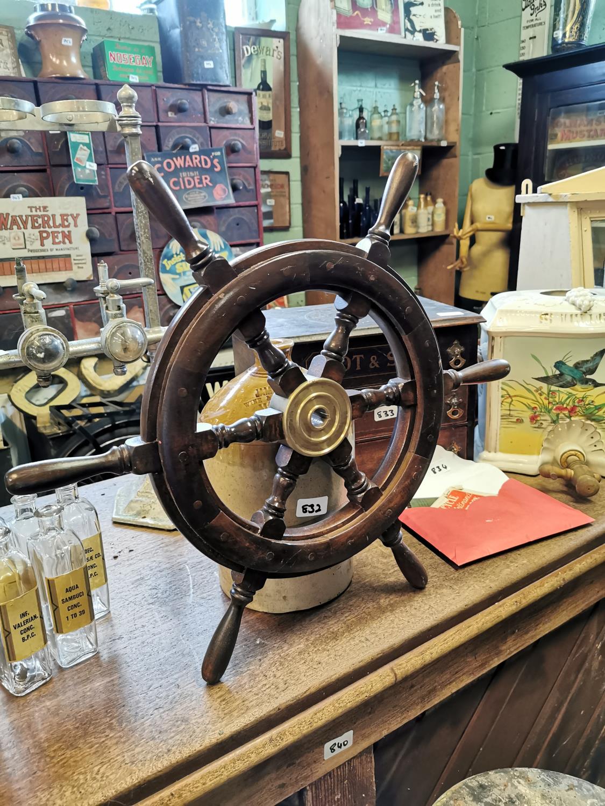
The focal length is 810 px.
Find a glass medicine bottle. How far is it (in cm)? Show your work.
Position in the image: (64, 588)
Edge pixels: (48, 504), (78, 662)
Span in pixels = sqrt((78 - 48)**2 + (662 - 504)**2) = 161 px
Actual span ~ 20.8 cm
Depth = focal length * actual span / span in pixels = 810 * 20.8 / 161 = 104.6 cm
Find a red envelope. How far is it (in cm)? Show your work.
Position in the image: (493, 522)
Edge pixels: (406, 525), (591, 517)
Span in pixels = sqrt((591 - 406)**2 + (525 - 517)**2) = 185 px
Actual span ~ 30.7 cm
Depth = focal length * actual span / span in pixels = 810 * 30.7 / 185 = 134.4 cm
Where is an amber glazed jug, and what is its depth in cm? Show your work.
Position in the image: (254, 486)
Edge pixels: (232, 380), (310, 607)
Span in pixels = sqrt((310 - 232)**2 + (607 - 380)**2) = 240 px
Actual span ~ 33.3 cm
Depth = focal length * actual span / span in pixels = 810 * 33.3 / 240 = 112.4 cm
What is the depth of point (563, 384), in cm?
148.6
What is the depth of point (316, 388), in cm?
100.0
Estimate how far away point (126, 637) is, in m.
1.110
